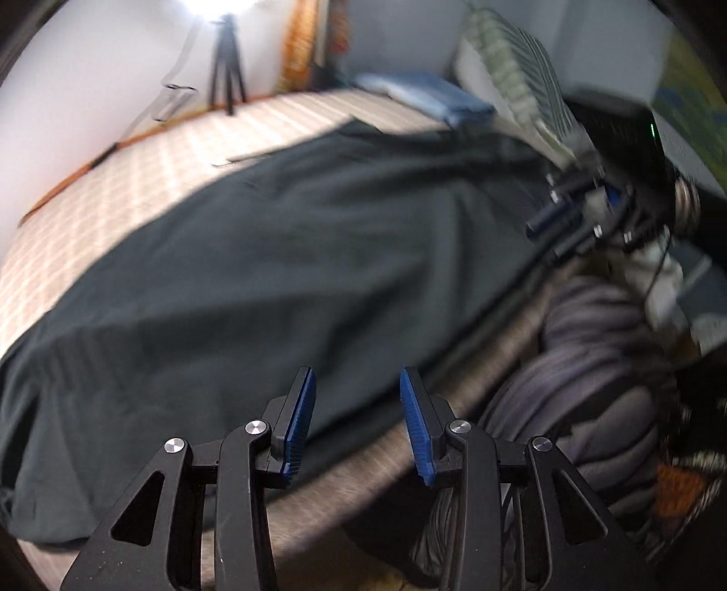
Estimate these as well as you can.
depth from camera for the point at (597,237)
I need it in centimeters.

14.8 centimeters.

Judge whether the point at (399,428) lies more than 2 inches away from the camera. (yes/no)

Yes.

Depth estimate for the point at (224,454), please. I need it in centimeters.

6.0 centimeters.

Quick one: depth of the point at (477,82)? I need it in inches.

23.9 inches.

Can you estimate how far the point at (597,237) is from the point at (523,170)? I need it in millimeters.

239 millimeters.

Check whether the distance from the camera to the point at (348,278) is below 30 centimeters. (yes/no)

Yes.

